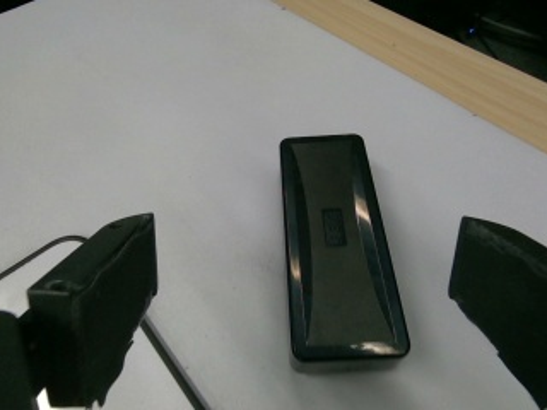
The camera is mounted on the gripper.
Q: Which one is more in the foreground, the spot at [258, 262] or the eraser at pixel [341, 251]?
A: eraser at pixel [341, 251]
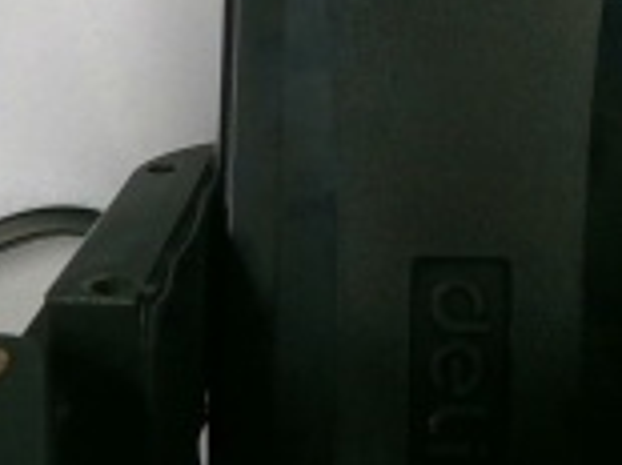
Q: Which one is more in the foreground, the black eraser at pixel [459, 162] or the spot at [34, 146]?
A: black eraser at pixel [459, 162]
